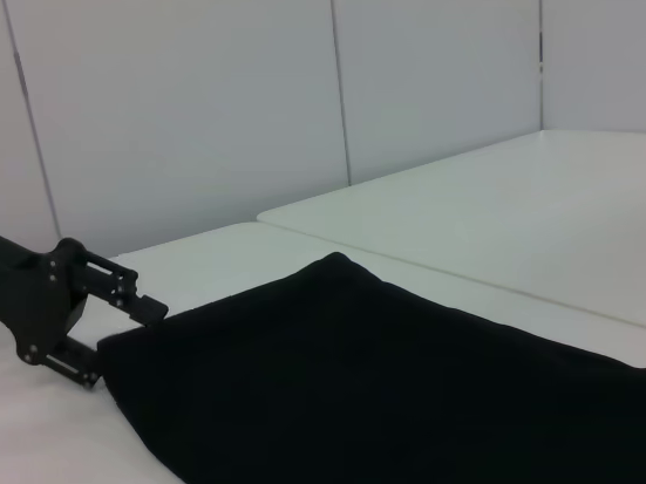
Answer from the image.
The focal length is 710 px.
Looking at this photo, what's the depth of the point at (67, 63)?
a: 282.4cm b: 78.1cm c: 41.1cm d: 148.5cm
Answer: b
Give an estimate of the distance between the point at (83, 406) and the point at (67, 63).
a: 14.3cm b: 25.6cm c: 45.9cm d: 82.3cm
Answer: c
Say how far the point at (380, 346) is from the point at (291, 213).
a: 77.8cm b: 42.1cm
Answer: b
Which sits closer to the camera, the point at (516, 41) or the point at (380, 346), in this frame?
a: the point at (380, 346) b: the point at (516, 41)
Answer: a
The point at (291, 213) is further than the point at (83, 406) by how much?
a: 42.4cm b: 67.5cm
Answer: a
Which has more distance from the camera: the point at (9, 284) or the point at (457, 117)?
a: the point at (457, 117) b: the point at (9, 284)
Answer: a
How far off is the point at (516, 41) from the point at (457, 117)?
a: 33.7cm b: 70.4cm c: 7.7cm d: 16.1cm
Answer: d
